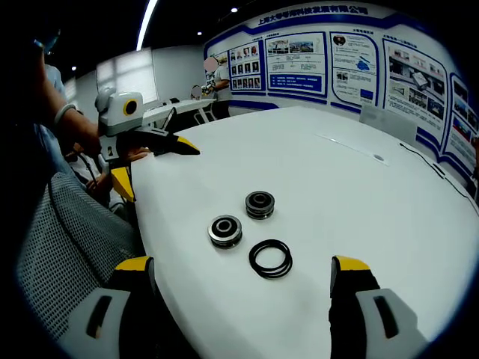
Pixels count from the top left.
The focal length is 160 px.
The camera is 6.5 inches above the table.
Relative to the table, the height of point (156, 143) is 3.8 inches.
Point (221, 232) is 0.8 inches above the table.
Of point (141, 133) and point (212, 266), point (212, 266) is lower.
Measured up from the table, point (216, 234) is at 0.7 inches.
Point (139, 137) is 4.5 inches above the table.
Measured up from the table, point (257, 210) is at 0.7 inches.
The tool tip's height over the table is 1.6 inches.
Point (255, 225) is 0.0 inches above the table.
